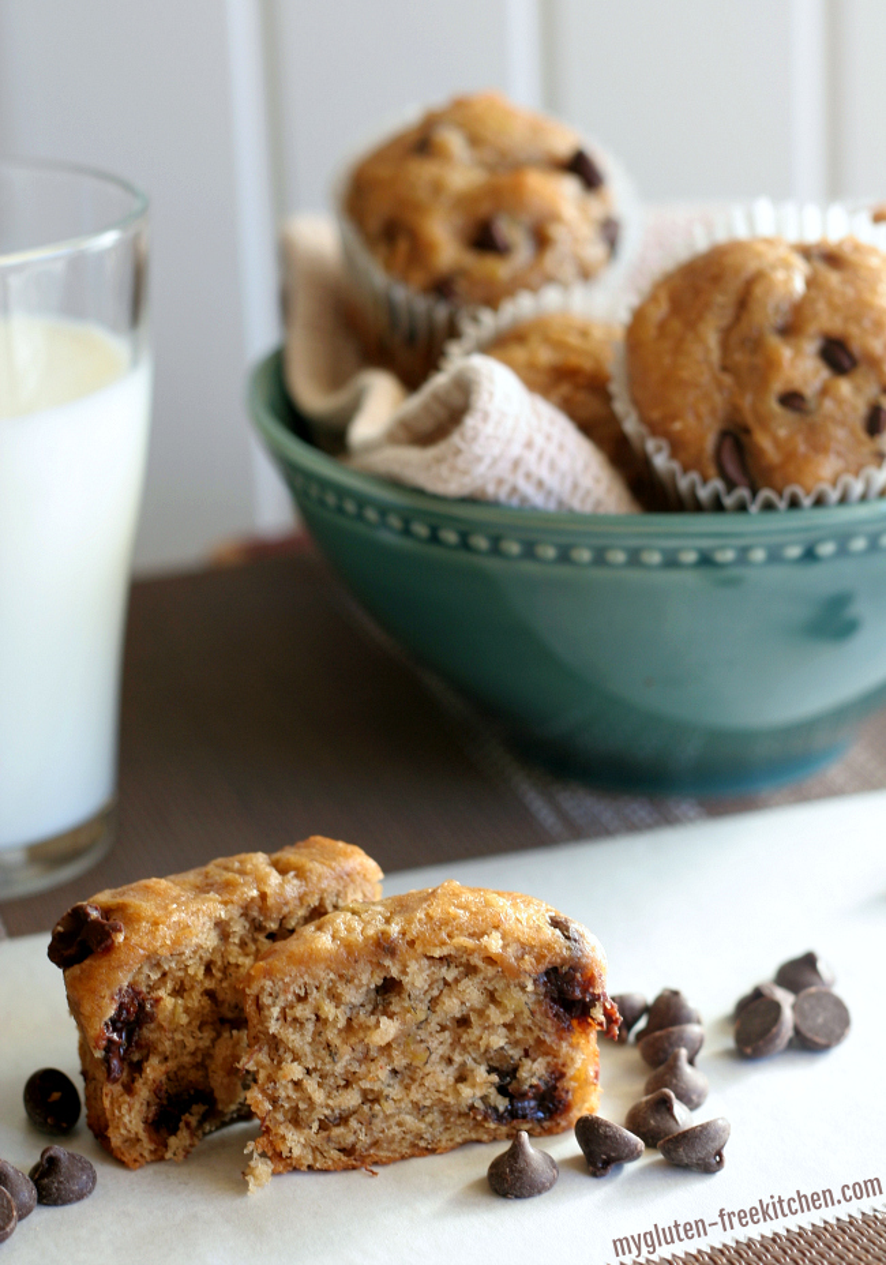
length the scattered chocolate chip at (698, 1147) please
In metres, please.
My estimate is 0.012 m.

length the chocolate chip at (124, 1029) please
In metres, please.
My estimate is 0.017 m.

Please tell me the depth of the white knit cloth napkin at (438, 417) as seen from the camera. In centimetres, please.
Its depth is about 47.6 cm.

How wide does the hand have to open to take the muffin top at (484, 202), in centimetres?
Something like 6.2 cm.

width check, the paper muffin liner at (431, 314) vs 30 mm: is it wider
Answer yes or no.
Yes.

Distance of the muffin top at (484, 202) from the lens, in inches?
It's 21.0 in away.

